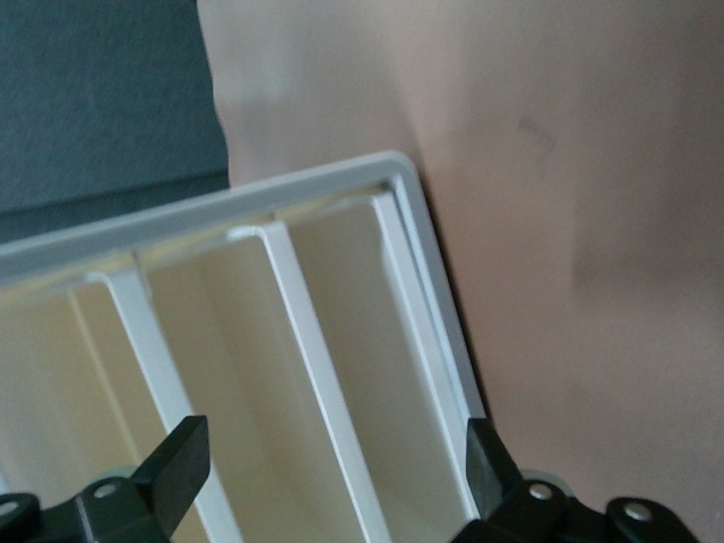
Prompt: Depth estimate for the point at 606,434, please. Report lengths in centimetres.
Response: 18.8 centimetres

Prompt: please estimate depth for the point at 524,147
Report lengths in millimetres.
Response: 181 millimetres

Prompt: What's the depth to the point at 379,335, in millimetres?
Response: 297 millimetres

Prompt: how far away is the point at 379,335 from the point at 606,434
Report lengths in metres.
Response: 0.147 metres

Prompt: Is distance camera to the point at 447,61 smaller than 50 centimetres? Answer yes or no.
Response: Yes

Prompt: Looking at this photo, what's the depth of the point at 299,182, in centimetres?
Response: 21.0 centimetres

